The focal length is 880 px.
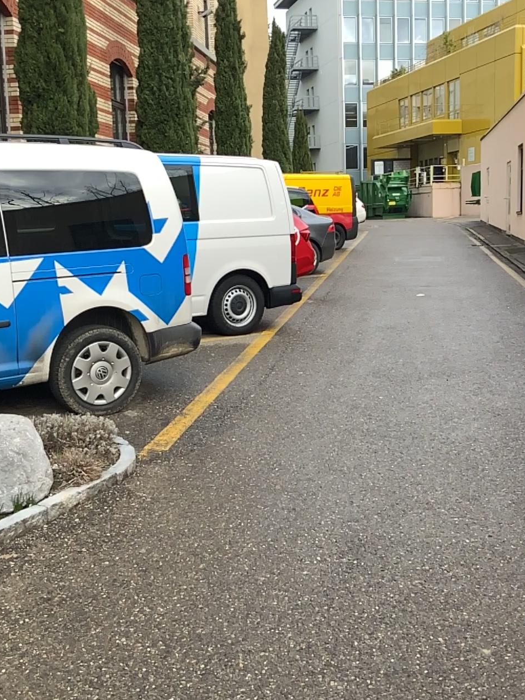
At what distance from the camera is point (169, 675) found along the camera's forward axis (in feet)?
9.29

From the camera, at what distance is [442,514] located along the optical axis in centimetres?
413

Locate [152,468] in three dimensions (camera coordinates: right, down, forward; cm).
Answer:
(-60, 65, 485)

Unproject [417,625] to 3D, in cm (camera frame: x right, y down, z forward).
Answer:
(55, 98, 312)

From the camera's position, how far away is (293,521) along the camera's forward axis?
4088mm

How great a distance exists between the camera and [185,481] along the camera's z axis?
4654 millimetres

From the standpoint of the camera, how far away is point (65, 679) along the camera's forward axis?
2.82 meters

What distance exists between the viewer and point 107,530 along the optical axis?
4016mm

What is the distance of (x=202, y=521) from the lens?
4110 millimetres

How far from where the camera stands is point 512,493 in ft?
14.3

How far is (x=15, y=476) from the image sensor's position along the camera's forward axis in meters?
4.14

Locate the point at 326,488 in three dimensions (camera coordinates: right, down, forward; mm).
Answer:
(326, 710, 4488)
